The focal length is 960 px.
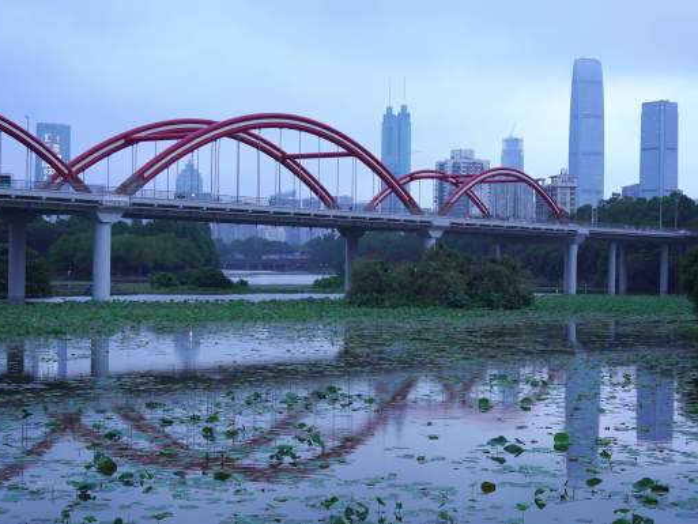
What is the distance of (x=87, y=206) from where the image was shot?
169 feet

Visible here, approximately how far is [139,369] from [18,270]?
1391 inches

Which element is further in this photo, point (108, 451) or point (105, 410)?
point (105, 410)

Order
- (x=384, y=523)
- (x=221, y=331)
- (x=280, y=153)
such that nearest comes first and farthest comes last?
(x=384, y=523), (x=221, y=331), (x=280, y=153)

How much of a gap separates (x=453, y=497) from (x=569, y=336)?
25.3 m

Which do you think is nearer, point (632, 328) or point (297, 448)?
point (297, 448)

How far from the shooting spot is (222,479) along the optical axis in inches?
462

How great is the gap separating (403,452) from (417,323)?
2718 centimetres

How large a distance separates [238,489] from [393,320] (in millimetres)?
31331

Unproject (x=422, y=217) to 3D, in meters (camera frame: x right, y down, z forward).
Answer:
(5.58, -3.41, 72.60)

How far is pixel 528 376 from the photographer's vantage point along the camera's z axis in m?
22.7

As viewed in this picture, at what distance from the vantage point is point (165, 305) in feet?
155

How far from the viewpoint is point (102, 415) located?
1623cm

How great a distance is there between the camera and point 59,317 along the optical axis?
37.5 metres

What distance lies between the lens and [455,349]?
2927 cm

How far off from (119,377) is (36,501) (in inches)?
416

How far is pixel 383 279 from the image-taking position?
53.4m

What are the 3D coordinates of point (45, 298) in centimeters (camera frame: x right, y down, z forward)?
(-1932, 234, 6174)

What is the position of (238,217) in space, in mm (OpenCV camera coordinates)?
(-6755, -2755, 59071)

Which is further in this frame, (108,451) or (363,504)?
(108,451)

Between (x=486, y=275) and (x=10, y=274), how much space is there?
88.9 ft

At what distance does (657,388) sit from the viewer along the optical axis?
21.0m

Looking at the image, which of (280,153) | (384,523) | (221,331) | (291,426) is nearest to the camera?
(384,523)
